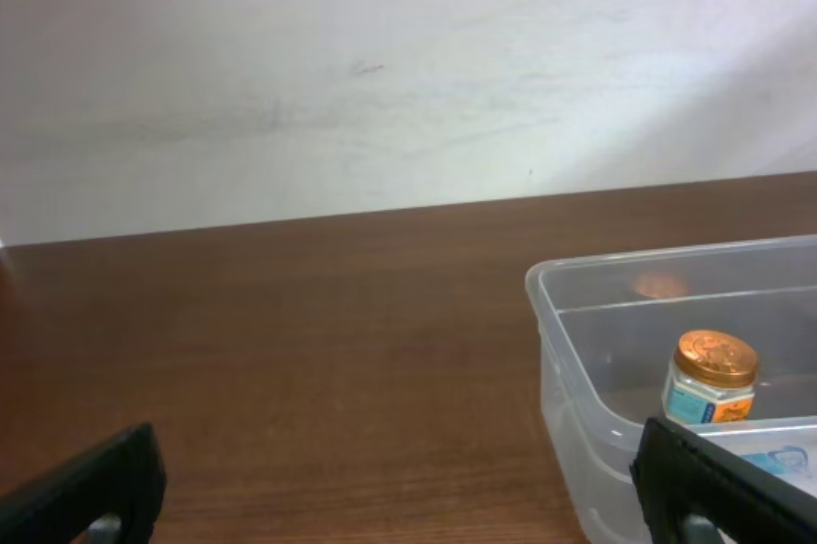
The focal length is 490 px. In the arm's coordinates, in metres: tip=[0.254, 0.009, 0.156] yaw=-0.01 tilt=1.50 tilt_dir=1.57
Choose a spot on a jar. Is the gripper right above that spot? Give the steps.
Jar: at (713, 367)
Spot straight below the gripper: below the image
Offset right in the image ~ 0.156 m
Offset up in the image ~ 0.137 m
Image right, in the arm's axes = (cos(yaw), sin(yaw)) = (cos(-0.01), sin(-0.01)) = (1.000, -0.010)
Image up, in the arm's axes = (-sin(yaw), cos(yaw)) = (0.010, 1.000)
Move = offset right * image right + offset up * image up = 0.156 * (1.000, -0.010) + 0.137 * (0.010, 1.000) = (0.157, 0.135) m
New position = tip + move = (0.254, 0.009) + (0.157, 0.135) = (0.411, 0.144) m
Distance to move = sqrt(0.157**2 + 0.135**2) = 0.207 m
Lined up (within 0.02 m)? 0.207 >= 0.02, so no
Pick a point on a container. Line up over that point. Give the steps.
Container: at (790, 293)
Spot straight below the gripper: below the image
Offset right in the image ~ 0.222 m
Offset up in the image ~ 0.183 m
Image right, in the arm's axes = (cos(yaw), sin(yaw)) = (cos(-0.01), sin(-0.01)) = (1.000, -0.010)
Image up, in the arm's axes = (-sin(yaw), cos(yaw)) = (0.010, 1.000)
Move = offset right * image right + offset up * image up = 0.222 * (1.000, -0.010) + 0.183 * (0.010, 1.000) = (0.224, 0.181) m
New position = tip + move = (0.254, 0.009) + (0.224, 0.181) = (0.478, 0.190) m
Distance to move = sqrt(0.224**2 + 0.181**2) = 0.288 m
Already lined up (within 0.02 m)? 0.288 >= 0.02, so no
